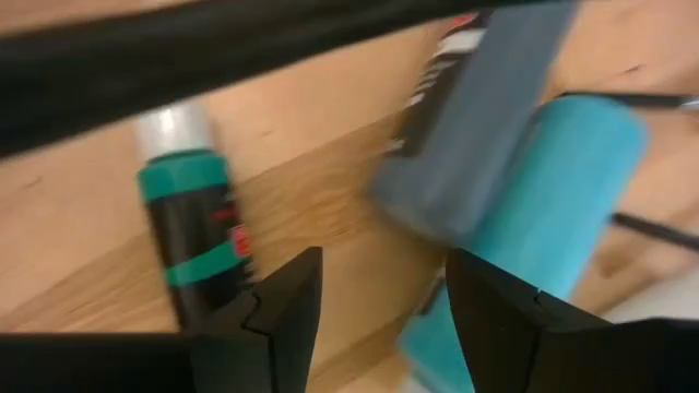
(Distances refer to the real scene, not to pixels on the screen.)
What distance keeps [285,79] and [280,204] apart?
5.8 centimetres

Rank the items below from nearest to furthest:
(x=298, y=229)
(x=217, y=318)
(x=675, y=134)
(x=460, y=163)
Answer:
(x=217, y=318) → (x=460, y=163) → (x=298, y=229) → (x=675, y=134)

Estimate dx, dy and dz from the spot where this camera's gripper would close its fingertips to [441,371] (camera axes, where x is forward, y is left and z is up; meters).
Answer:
(0.023, -0.024, -0.046)

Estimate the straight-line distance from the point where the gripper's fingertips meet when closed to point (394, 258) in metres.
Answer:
0.067

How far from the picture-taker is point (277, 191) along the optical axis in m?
0.163

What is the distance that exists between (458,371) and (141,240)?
13.9 cm

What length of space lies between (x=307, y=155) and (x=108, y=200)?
0.086 metres

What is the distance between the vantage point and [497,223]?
147mm

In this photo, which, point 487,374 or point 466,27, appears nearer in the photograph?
point 487,374

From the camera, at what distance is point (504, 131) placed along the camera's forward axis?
0.141 m

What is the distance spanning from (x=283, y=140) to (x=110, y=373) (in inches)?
5.34

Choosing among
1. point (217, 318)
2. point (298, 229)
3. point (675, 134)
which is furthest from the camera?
point (675, 134)

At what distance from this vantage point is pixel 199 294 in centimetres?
12.3

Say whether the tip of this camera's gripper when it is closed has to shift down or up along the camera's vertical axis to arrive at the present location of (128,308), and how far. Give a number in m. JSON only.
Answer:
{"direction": "down", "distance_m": 0.027}

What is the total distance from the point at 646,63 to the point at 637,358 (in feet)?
0.807

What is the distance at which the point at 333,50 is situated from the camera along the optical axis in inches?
6.67

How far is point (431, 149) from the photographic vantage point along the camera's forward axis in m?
0.132

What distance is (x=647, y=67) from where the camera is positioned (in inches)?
8.41

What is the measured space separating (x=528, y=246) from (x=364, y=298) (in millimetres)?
77

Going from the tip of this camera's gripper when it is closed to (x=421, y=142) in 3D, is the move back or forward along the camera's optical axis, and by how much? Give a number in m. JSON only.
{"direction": "forward", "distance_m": 0.024}

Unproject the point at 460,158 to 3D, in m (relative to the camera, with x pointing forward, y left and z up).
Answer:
(0.132, -0.041, 0.015)

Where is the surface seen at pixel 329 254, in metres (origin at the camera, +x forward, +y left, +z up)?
(0.167, 0.011, -0.026)

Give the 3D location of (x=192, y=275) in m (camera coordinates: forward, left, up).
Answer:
(0.123, 0.055, -0.026)

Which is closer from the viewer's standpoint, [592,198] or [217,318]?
[217,318]

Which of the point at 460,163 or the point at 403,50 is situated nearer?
the point at 460,163

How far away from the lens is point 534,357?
6.3 centimetres

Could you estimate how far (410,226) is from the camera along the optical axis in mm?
135
